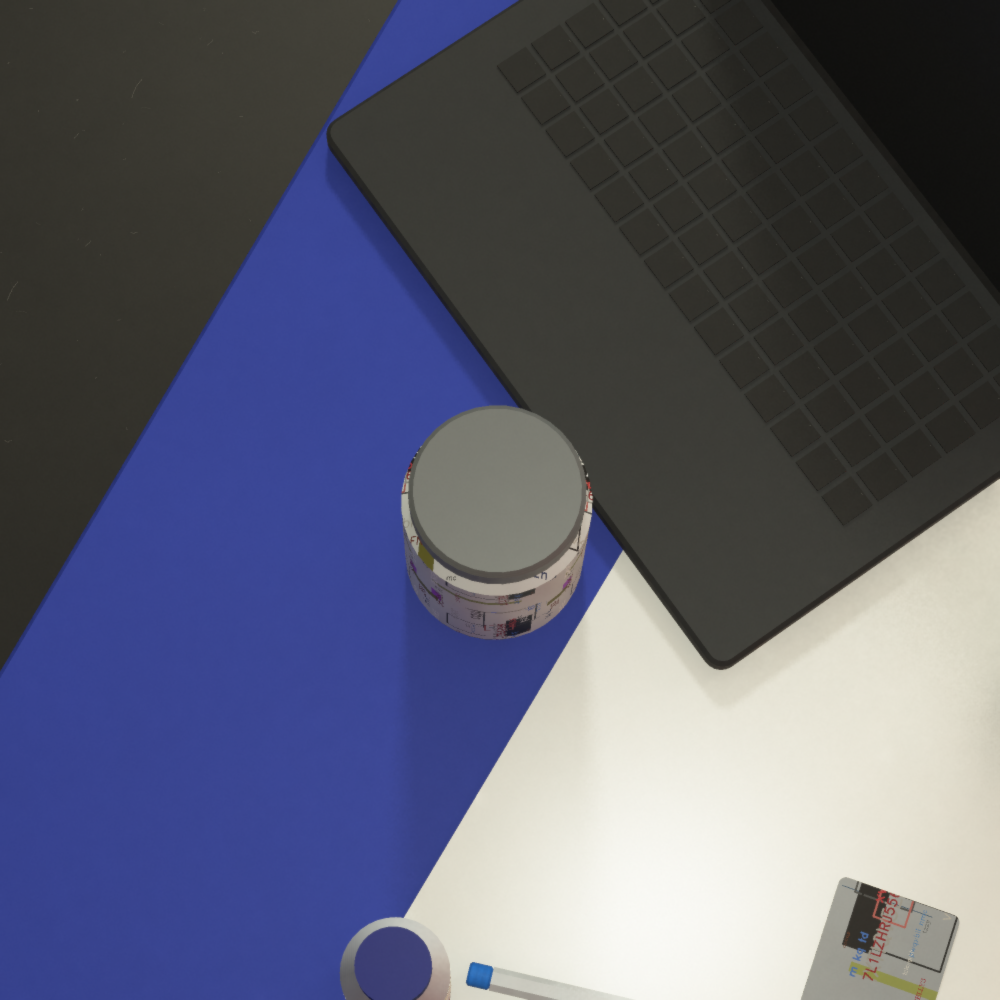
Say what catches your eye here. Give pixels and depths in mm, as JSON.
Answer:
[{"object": "laptop", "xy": [721, 270], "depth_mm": 1271}]

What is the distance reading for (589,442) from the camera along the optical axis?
1.251m

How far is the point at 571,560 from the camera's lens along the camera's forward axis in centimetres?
115.4

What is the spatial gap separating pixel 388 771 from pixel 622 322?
0.225 meters

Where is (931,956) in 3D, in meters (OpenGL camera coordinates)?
(0.184, -0.194, -1.209)

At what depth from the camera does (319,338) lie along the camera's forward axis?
1.276 m

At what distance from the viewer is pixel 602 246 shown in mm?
1274

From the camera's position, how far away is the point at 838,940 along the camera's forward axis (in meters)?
1.210

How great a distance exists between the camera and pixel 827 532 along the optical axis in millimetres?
1243

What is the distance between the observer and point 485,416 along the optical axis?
3.765 ft

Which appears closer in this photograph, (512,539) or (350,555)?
(512,539)

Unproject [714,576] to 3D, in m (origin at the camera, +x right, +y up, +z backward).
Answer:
(0.093, -0.033, -1.237)

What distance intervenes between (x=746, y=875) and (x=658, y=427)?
7.85 inches

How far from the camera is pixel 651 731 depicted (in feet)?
4.043

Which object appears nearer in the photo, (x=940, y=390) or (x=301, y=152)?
(x=940, y=390)

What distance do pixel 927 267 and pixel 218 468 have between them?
0.329 meters

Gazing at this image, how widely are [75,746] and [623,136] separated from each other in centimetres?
36.6

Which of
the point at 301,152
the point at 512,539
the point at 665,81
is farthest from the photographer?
the point at 301,152
